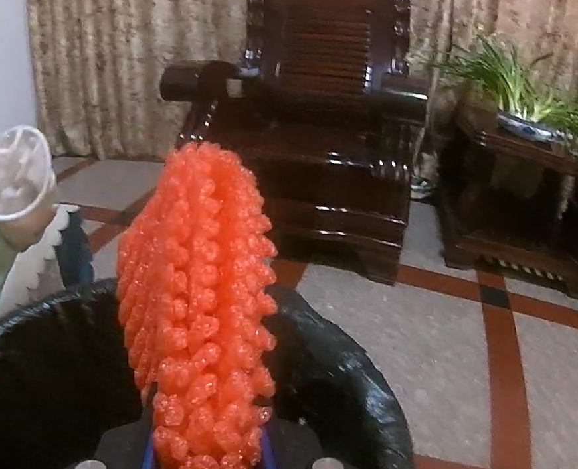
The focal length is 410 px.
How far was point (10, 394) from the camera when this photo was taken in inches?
10.02

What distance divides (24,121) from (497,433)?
112.10 inches

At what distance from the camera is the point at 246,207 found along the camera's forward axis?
118 mm

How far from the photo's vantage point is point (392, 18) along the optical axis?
1463 millimetres

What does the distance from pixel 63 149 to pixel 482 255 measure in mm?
2455

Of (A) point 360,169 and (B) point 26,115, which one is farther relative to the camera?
(B) point 26,115

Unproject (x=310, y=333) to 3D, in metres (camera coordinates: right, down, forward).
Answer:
(0.016, 0.068, 0.280)

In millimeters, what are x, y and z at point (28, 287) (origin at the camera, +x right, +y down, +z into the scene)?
(-303, 56, 406)

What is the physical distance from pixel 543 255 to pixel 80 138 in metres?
2.53

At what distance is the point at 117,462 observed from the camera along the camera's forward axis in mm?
72

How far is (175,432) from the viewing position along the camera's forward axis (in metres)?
0.08

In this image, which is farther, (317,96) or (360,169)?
(317,96)

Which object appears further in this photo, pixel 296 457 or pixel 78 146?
pixel 78 146

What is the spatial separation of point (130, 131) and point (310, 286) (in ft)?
5.24

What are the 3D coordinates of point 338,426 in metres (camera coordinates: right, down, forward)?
(0.036, 0.122, 0.244)

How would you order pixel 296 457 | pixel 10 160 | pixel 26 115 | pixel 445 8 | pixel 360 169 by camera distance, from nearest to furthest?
pixel 296 457 → pixel 10 160 → pixel 360 169 → pixel 445 8 → pixel 26 115

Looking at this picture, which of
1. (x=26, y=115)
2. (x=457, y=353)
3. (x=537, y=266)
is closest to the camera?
(x=457, y=353)

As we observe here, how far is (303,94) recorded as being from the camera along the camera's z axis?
5.396 feet

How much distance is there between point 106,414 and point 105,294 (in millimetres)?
120

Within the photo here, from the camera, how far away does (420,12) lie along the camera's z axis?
156.5cm

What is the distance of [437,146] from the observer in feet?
5.65

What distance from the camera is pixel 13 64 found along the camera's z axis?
6.508 ft

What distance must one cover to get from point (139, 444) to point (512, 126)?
1.44 m
